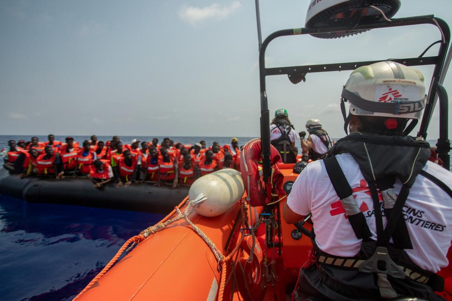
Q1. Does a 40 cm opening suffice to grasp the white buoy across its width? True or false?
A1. True

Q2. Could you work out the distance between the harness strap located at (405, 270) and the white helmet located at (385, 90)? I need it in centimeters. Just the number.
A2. 49.7

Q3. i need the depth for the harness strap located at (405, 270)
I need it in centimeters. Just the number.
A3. 75.5

